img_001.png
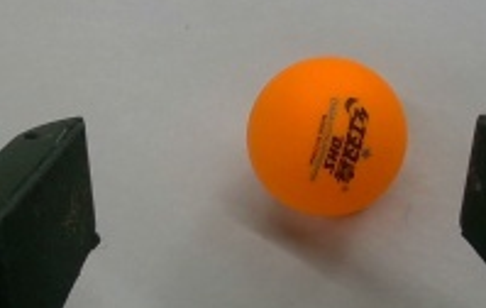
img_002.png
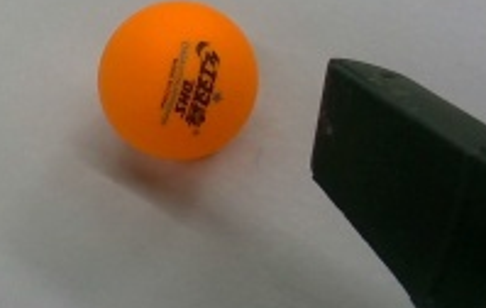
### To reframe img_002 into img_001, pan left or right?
left

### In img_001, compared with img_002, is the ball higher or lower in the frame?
lower

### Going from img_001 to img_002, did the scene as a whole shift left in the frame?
yes

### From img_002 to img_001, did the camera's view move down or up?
up

